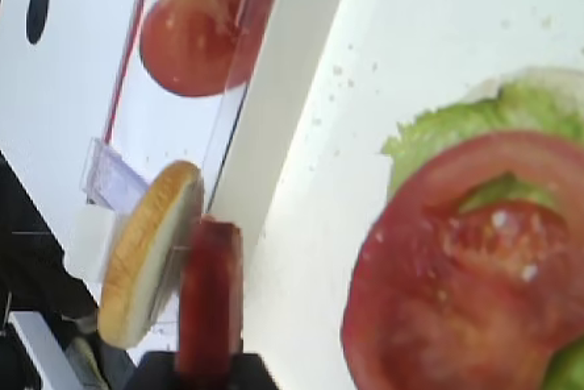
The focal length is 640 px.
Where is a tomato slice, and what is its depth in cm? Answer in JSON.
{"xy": [466, 301], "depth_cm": 16.3}
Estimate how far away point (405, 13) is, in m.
0.226
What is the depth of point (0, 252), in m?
1.683
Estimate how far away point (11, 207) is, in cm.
310.1
